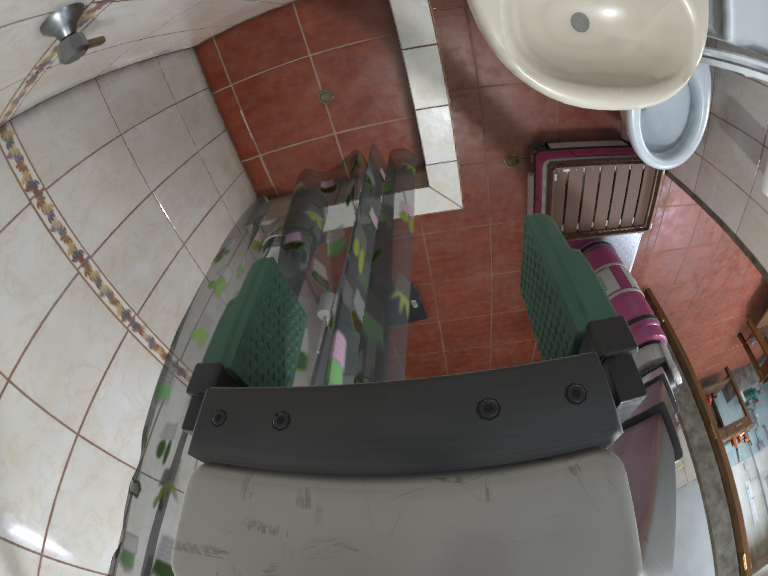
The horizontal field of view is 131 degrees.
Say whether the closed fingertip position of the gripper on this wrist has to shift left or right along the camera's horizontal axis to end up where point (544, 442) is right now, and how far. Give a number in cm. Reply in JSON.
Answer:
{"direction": "right", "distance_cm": 2.2}

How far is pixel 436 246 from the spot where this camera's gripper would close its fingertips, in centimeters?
153.6

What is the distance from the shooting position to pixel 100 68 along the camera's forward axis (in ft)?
1.583

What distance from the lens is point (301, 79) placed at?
1040 mm

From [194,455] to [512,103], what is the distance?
1.412 metres

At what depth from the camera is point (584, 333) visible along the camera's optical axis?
7.3 centimetres

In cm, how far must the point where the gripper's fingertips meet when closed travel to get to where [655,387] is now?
68.1

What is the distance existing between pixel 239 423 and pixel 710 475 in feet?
6.494

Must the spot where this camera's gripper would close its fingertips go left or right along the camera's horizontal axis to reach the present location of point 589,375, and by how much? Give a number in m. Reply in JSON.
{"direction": "right", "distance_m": 0.034}

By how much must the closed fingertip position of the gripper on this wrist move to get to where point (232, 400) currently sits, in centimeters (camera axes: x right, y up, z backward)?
(-4.4, -3.4, 5.8)

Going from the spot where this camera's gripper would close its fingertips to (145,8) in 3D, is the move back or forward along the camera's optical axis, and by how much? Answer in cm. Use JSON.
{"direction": "forward", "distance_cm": 19.4}

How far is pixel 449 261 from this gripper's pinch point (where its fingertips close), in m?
1.604

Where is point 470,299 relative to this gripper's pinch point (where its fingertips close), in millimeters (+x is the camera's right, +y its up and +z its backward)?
(490, -72, -1751)

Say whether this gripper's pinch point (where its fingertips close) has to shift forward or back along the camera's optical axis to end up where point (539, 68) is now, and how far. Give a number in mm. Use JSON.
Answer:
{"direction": "forward", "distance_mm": 284}

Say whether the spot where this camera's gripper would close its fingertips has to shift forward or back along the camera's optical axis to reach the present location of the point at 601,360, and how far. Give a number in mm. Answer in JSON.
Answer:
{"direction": "back", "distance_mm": 66}

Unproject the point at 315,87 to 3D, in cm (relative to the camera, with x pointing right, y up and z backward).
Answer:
(-25.2, 73.8, -106.4)

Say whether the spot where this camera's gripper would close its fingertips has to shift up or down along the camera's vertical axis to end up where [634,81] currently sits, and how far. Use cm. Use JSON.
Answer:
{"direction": "up", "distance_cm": 36.2}

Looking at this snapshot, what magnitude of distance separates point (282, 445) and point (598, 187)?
1.388m

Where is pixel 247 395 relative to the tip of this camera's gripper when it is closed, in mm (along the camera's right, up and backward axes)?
(-40, -32, 58)

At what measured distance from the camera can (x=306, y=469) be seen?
0.058 m
